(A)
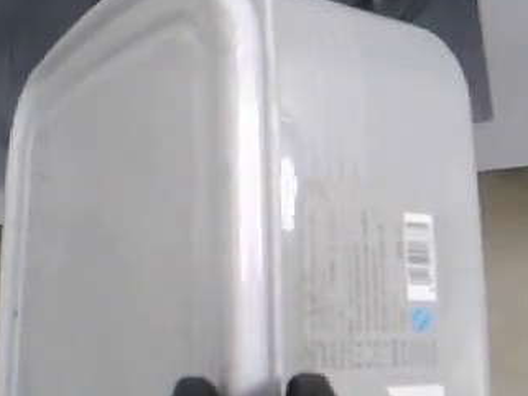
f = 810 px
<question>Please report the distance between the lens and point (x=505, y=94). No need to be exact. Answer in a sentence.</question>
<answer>Relative to the camera, point (x=505, y=94) sits at a depth of 0.34 meters.</answer>
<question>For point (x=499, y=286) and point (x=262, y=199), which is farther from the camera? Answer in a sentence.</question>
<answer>Between point (x=499, y=286) and point (x=262, y=199), the object deeper in the scene is point (x=499, y=286).</answer>
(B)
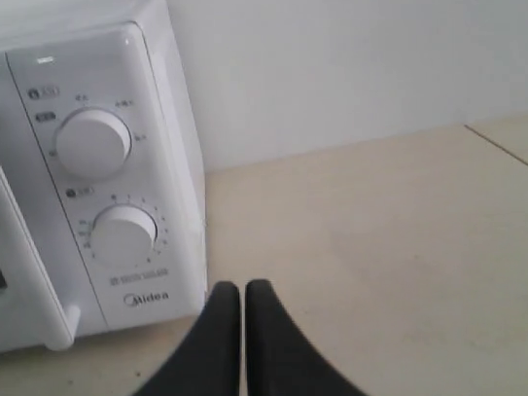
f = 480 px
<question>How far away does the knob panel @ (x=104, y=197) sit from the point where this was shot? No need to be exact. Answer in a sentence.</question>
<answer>Measured from the camera, the knob panel @ (x=104, y=197) is 0.34 meters away.</answer>
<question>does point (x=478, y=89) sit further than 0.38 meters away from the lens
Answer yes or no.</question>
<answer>yes</answer>
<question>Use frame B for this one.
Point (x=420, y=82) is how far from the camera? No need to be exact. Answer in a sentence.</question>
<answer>The distance between the lens and point (x=420, y=82) is 0.68 meters.</answer>
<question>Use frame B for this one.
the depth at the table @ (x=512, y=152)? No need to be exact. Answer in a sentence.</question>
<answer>The table @ (x=512, y=152) sits 0.63 meters from the camera.</answer>
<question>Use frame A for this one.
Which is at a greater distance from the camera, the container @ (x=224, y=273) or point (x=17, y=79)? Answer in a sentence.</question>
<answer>Of the container @ (x=224, y=273) and point (x=17, y=79), the camera is farther from point (x=17, y=79).</answer>
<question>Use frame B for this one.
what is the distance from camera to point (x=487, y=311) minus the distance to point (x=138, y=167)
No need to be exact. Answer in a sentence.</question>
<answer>The front-to-back separation from point (x=138, y=167) back to point (x=487, y=311) is 0.06 meters.</answer>
